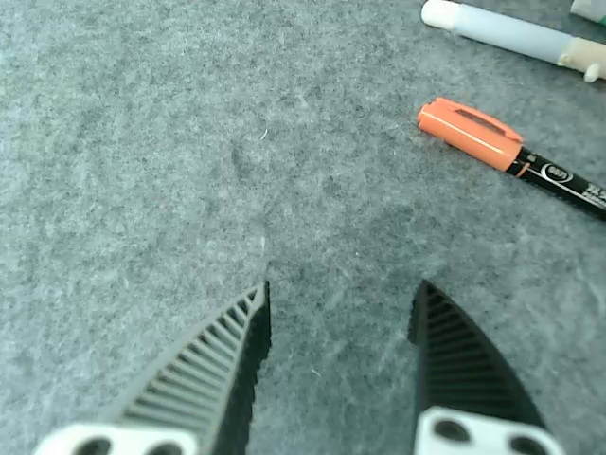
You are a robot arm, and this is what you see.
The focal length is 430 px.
Point (x=151, y=145) lies at roughly 18 cm from the camera.
The camera sees the orange pen at pixel (x=470, y=134) at a depth of 17 cm.
The vector from the orange pen at pixel (x=470, y=134) to the white pen at pixel (x=506, y=30) has a length of 6 cm.
Of the white pen at pixel (x=506, y=30) and point (x=89, y=391), the camera is closer to point (x=89, y=391).
The photo places point (x=169, y=95) at a depth of 19 cm.
The range from the camera to point (x=594, y=85) is 18 cm.
